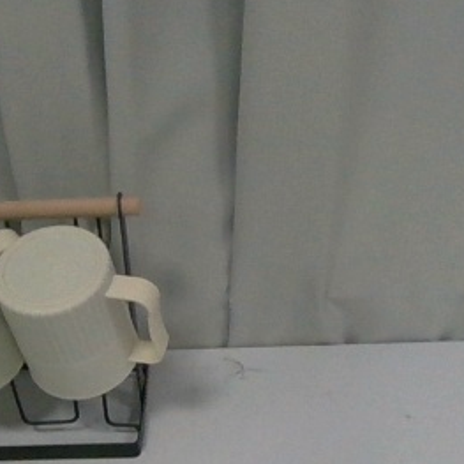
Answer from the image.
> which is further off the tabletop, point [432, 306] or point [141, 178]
Point [141, 178] is higher.
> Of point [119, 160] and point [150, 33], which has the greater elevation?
It's point [150, 33].
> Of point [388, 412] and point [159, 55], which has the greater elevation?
It's point [159, 55].
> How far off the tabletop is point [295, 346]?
Its height is 0.0 centimeters.
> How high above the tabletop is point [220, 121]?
Its height is 21.4 centimeters.
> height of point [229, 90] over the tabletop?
Its height is 23.6 centimeters.
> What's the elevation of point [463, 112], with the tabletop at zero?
It's 21.7 centimeters up.
